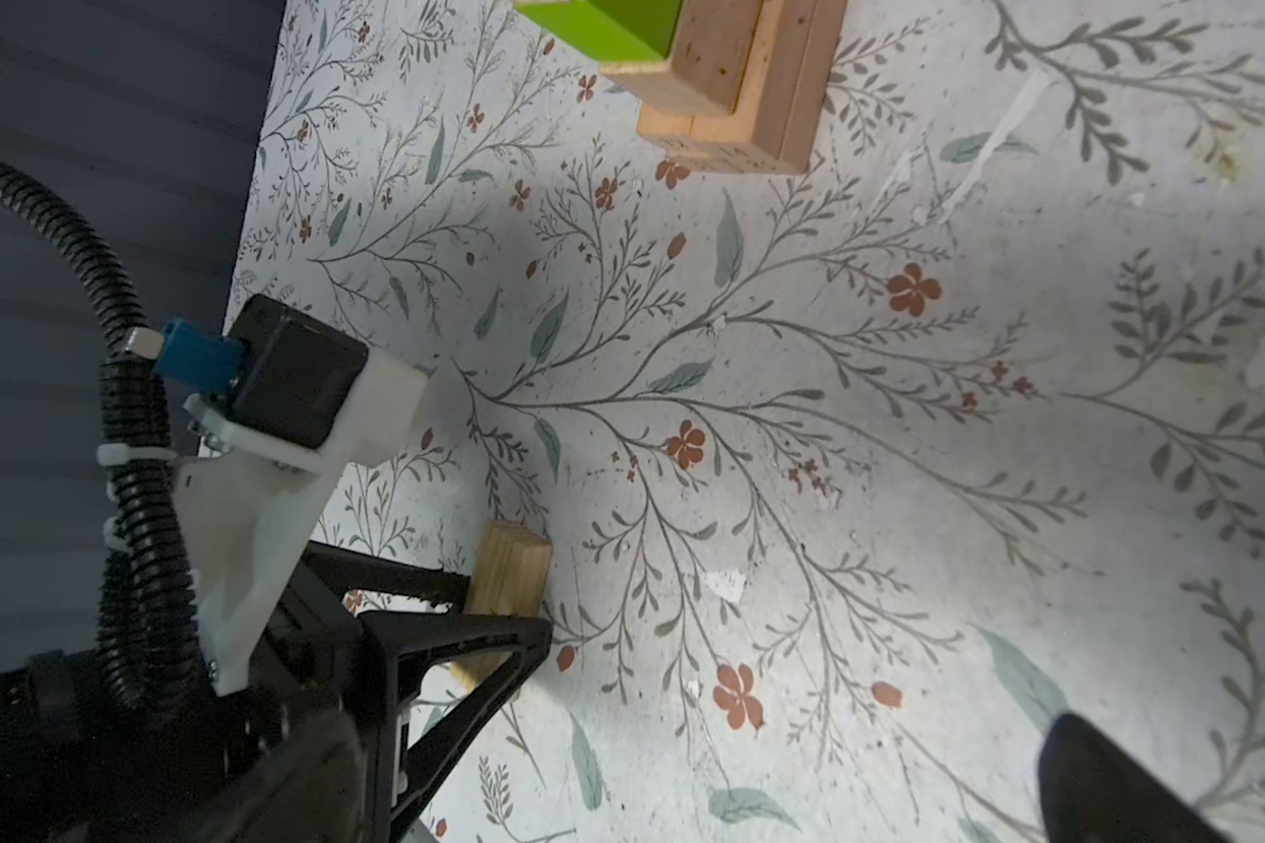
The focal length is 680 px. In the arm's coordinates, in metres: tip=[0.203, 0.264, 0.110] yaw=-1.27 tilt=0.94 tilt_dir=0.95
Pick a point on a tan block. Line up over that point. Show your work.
Tan block: at (691, 81)
Where the gripper would land: (949, 652)
Offset right in the image ~ -0.037 m
Offset up in the image ~ 0.137 m
Image right, in the arm's axes = (cos(yaw), sin(yaw)) = (cos(-1.27), sin(-1.27)) = (0.296, -0.955)
Image up, in the arm's axes = (-sin(yaw), cos(yaw)) = (0.955, 0.296)
Move = offset right * image right + offset up * image up = -0.037 * (0.296, -0.955) + 0.137 * (0.955, 0.296) = (0.120, 0.076) m
Target = tip + move = (0.203, 0.264) + (0.120, 0.076) = (0.323, 0.340) m
Distance to move = sqrt(0.120**2 + 0.076**2) = 0.142 m
Lined up to begin with (within 0.02 m)? 0.142 >= 0.02, so no
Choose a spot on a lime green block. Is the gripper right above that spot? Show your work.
Lime green block: at (617, 17)
Where the gripper would land: (949, 652)
Offset right in the image ~ -0.037 m
Offset up in the image ~ 0.138 m
Image right, in the arm's axes = (cos(yaw), sin(yaw)) = (cos(-1.27), sin(-1.27)) = (0.296, -0.955)
Image up, in the arm's axes = (-sin(yaw), cos(yaw)) = (0.955, 0.296)
Move = offset right * image right + offset up * image up = -0.037 * (0.296, -0.955) + 0.138 * (0.955, 0.296) = (0.121, 0.076) m
Target = tip + move = (0.203, 0.264) + (0.121, 0.076) = (0.324, 0.340) m
Distance to move = sqrt(0.121**2 + 0.076**2) = 0.143 m
Lined up (within 0.02 m)? 0.143 >= 0.02, so no
